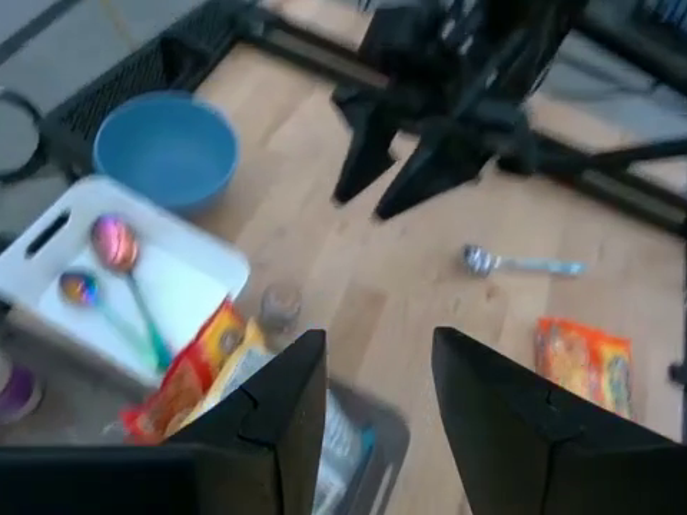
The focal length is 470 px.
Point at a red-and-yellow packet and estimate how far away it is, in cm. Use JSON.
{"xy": [581, 355], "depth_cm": 51.9}
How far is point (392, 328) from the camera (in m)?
0.526
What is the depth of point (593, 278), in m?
0.608
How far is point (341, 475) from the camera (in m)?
0.396
